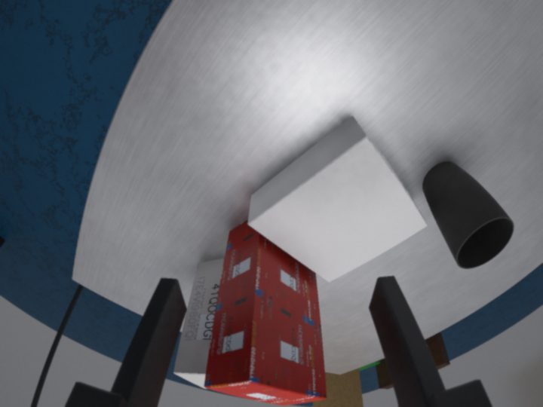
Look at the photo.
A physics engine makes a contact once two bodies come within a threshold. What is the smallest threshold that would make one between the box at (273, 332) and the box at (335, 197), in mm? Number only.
5
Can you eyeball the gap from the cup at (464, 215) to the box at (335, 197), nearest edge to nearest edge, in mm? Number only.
7
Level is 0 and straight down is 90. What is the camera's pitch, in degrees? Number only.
52
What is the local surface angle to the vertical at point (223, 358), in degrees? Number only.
0
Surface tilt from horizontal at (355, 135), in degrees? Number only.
90
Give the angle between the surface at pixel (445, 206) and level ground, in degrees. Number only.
87
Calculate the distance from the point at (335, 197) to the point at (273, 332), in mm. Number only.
100
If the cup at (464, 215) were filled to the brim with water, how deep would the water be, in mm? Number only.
79
